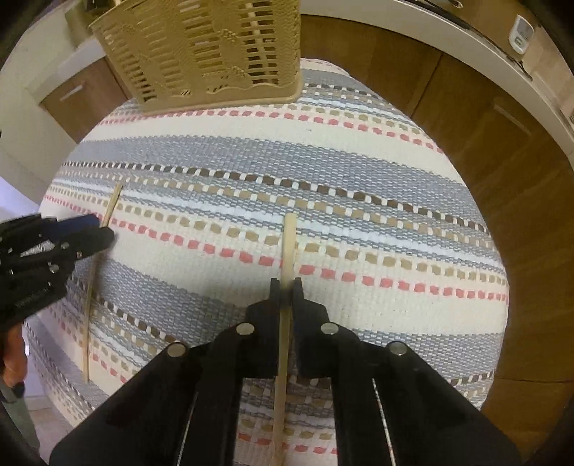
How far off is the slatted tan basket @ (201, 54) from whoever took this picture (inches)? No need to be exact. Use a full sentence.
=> The scene depth at the slatted tan basket @ (201, 54) is 5 inches.
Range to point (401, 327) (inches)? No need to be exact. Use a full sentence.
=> Point (401, 327) has a depth from the camera of 5 inches.
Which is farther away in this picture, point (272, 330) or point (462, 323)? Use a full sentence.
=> Depth comparison of point (272, 330) and point (462, 323): the farther is point (462, 323).
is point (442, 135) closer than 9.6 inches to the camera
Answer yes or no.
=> No
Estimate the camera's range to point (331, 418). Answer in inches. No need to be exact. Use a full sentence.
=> By my estimate, point (331, 418) is 4 inches from the camera.
